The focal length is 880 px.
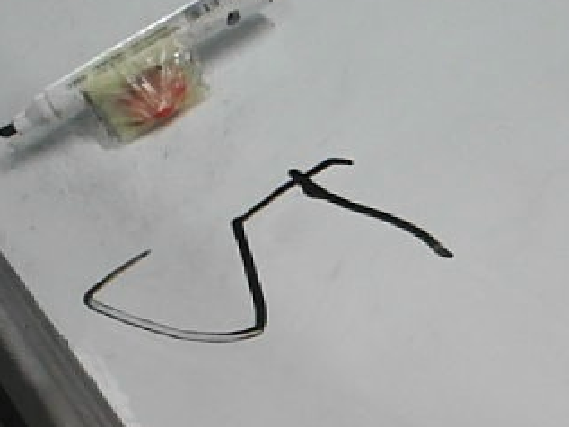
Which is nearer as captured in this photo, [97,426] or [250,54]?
[97,426]

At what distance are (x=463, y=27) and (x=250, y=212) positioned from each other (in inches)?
4.63

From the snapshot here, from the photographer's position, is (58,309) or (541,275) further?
(58,309)

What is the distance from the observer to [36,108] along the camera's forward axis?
1.237 feet

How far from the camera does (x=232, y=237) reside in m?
0.336

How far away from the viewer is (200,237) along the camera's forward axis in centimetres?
34.0

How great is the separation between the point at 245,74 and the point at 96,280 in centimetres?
11.1

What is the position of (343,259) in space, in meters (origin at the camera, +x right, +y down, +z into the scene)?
(0.022, 0.017, 0.319)

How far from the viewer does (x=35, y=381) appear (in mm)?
315

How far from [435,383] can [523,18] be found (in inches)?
6.33

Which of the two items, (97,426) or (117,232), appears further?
(117,232)

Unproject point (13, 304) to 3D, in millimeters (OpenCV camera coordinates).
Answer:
(-104, 35, 341)

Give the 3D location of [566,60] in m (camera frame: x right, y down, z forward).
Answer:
(0.109, -0.059, 0.342)

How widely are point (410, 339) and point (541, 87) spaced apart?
11.5cm

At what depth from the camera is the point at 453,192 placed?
12.67 inches

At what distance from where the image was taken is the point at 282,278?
1.051 feet

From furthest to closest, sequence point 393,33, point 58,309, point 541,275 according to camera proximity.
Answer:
1. point 393,33
2. point 58,309
3. point 541,275

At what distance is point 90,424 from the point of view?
30.1 centimetres

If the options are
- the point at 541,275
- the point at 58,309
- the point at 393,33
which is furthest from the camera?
the point at 393,33

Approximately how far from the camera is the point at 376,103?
0.355 m

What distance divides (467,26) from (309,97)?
0.071m

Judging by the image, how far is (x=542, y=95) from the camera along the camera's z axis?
336 mm

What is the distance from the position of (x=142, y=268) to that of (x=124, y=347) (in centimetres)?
3.3
